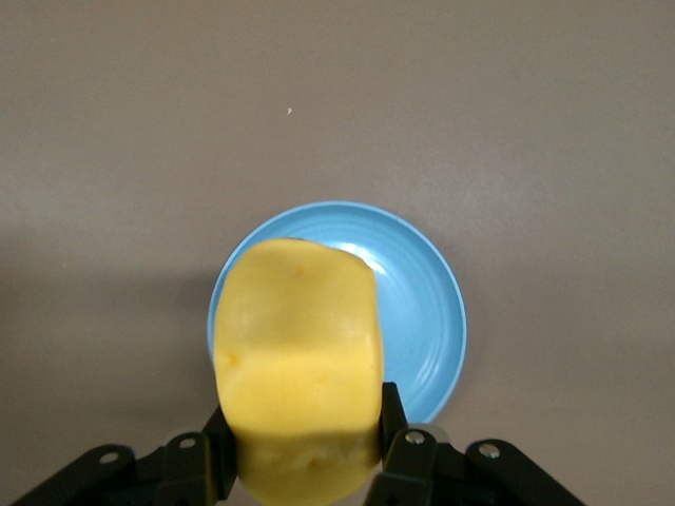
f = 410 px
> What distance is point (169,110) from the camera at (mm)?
336
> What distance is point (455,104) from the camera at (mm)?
324
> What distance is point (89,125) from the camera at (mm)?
340
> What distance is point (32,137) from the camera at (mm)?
342
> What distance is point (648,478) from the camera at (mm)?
323
